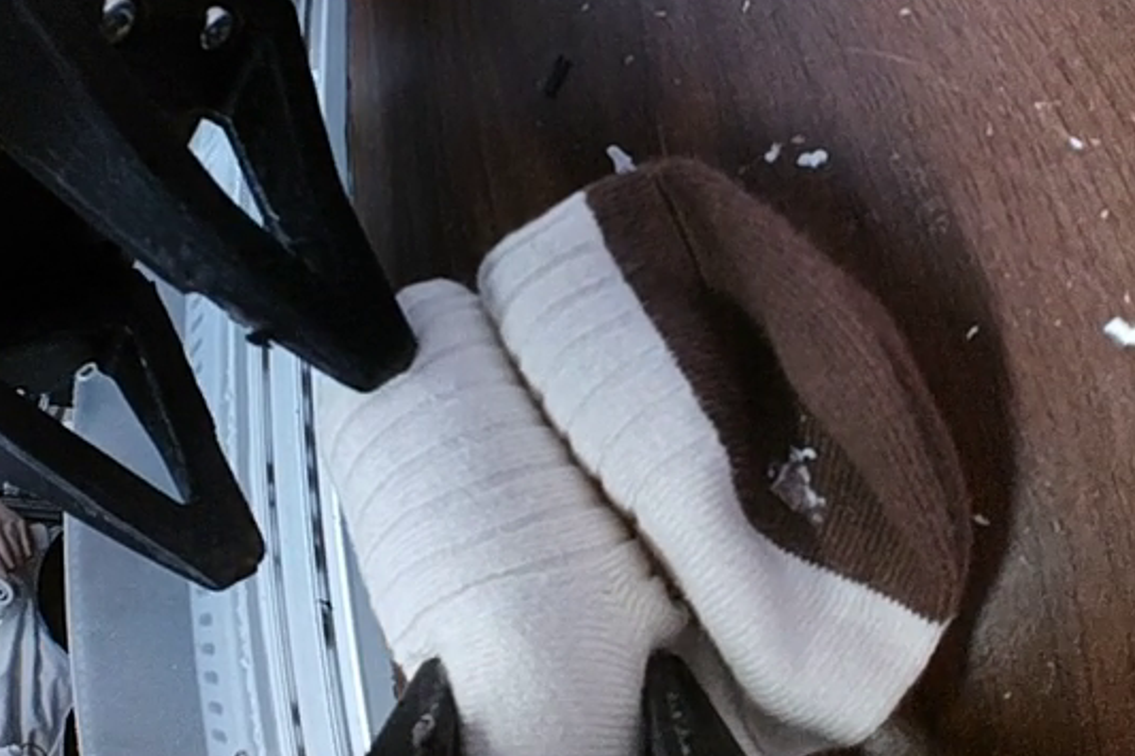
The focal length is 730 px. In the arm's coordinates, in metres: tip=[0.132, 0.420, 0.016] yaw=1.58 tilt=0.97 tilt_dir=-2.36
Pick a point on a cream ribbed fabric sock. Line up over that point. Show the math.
Cream ribbed fabric sock: pixel (503, 573)
Where the gripper would land: (614, 674)
Error right in the image ≈ 0.010 m (measured parallel to the ground, though from here the point appears left of the landing spot)
Error up in the image ≈ 0.020 m
Image right, in the arm's axes = (cos(yaw), sin(yaw)) = (cos(1.58), sin(1.58)) = (-0.009, 1.000)
Image up, in the arm's axes = (-sin(yaw), cos(yaw)) = (-1.000, -0.009)
Move = error right × image right + error up × image up = 0.010 × (-0.009, 1.000) + 0.020 × (-1.000, -0.009) = (-0.020, 0.010) m
Goal = tip + move = (0.132, 0.420) + (-0.020, 0.010) = (0.112, 0.430) m
Length of the move = √((-0.020)² + 0.010²) = 0.022 m
Lined up before moving (within 0.02 m)? 0.022 ≥ 0.02, so no
